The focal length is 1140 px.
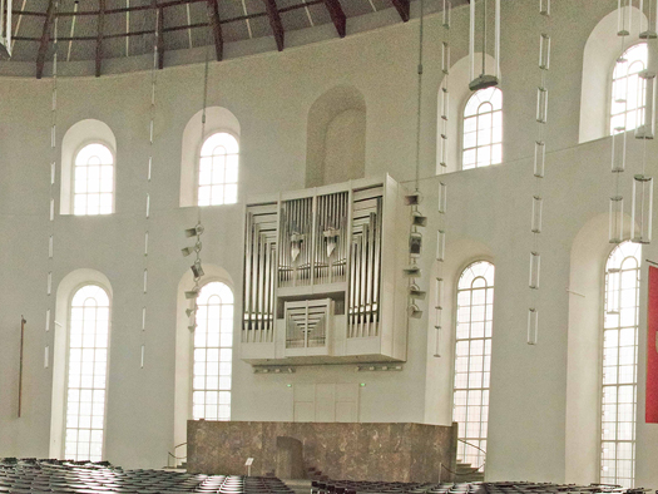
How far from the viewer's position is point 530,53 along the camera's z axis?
24.8 metres

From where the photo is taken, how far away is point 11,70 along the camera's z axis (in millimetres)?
31316

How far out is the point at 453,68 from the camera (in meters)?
26.5

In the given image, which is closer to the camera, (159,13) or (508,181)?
(508,181)

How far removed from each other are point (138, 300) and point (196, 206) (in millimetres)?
2882

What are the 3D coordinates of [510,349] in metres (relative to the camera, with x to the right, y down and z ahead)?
(3.80, 2.14, 24.09)

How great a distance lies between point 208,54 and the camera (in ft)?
99.6

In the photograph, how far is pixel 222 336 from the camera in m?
29.7

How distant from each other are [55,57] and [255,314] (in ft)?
30.8

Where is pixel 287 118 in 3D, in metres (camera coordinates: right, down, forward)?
(-1.06, -3.28, 29.10)

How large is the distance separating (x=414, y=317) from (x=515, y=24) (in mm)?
6874

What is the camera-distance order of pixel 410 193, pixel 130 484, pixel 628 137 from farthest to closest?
pixel 410 193 → pixel 628 137 → pixel 130 484

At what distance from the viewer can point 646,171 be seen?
21603mm

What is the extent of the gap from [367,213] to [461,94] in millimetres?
3663

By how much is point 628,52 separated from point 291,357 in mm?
10134

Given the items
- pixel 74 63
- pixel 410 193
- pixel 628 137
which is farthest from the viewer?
pixel 74 63

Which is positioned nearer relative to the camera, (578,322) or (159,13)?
(578,322)

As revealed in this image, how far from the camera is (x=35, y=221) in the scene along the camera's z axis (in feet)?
101

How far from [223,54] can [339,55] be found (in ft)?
11.8

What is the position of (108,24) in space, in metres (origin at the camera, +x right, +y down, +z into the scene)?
(-5.85, -5.90, 30.10)

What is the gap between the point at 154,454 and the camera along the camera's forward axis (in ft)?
95.5

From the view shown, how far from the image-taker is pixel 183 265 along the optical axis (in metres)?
29.6

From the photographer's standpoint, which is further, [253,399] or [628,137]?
[253,399]
